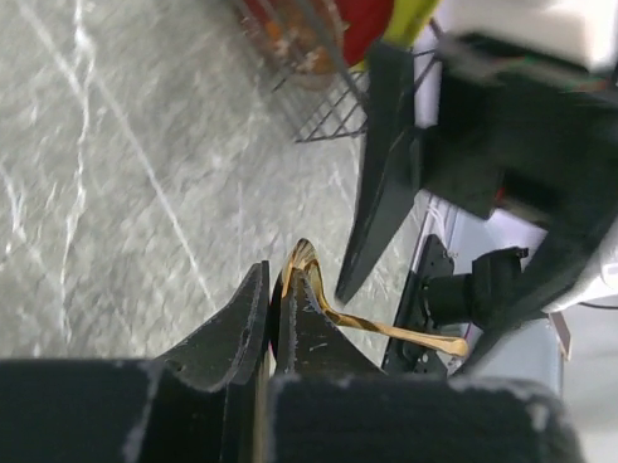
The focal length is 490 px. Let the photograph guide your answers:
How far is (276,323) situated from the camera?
0.104 m

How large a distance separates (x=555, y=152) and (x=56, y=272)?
290 mm

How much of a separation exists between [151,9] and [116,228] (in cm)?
19.7

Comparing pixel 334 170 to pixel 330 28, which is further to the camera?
pixel 334 170

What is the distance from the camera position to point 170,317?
368mm

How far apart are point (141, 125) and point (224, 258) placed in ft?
0.417

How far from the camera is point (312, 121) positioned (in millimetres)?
551

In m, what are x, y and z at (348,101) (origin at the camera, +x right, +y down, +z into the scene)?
(0.048, -0.161, 0.607)

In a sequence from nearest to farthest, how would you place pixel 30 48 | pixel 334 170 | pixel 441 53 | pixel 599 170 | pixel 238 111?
pixel 599 170 → pixel 441 53 → pixel 30 48 → pixel 238 111 → pixel 334 170

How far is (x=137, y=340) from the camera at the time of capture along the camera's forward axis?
34.4 cm

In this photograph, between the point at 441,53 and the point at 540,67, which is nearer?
the point at 540,67

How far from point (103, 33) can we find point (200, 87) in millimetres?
92

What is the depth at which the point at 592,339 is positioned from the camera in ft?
3.814

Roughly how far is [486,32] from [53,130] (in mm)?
280

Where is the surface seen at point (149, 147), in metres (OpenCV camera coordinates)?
(-0.125, -0.066, 0.383)

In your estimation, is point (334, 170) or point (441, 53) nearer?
point (441, 53)

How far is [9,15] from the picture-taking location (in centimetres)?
32.0

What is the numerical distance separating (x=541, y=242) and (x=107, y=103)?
0.313m

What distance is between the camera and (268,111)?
0.498 m

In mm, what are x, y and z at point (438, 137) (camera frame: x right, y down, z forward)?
(60, -43, 228)

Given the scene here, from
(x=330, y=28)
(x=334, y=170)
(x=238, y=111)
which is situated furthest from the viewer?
(x=334, y=170)

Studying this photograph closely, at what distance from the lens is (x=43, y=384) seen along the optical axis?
33 mm

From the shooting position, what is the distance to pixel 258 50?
0.507 meters
